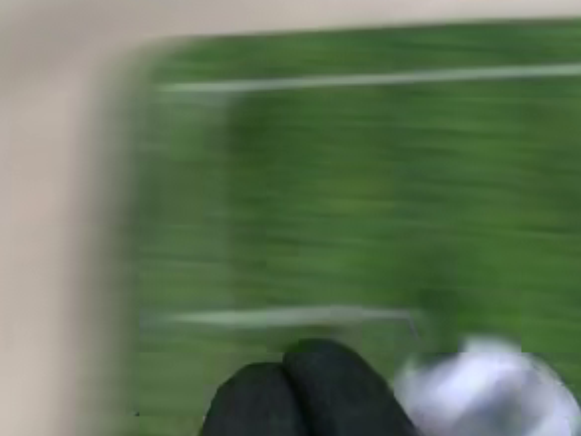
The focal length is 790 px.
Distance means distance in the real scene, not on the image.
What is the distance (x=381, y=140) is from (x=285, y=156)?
0.059 ft

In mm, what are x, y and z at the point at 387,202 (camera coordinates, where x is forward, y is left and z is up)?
(142, -17, 3)

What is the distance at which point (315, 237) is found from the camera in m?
0.138

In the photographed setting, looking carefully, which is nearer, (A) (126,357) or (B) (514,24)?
(A) (126,357)

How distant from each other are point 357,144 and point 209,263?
0.037 m

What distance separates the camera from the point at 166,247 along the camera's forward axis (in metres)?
0.137

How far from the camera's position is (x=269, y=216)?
0.461 feet

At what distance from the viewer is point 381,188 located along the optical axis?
143mm

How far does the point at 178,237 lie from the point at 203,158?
1.8cm

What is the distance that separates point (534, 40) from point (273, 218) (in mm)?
73

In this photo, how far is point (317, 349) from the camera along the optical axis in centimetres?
8.9

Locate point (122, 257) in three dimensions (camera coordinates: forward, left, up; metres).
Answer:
(0.136, 0.029, -0.007)

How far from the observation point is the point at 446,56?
0.538 ft

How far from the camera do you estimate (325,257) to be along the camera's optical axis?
0.443ft

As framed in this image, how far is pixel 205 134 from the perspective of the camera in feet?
0.500

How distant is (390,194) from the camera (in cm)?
14.2

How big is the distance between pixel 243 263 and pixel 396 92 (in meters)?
0.048

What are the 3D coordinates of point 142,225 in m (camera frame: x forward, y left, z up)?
(0.140, 0.026, -0.002)
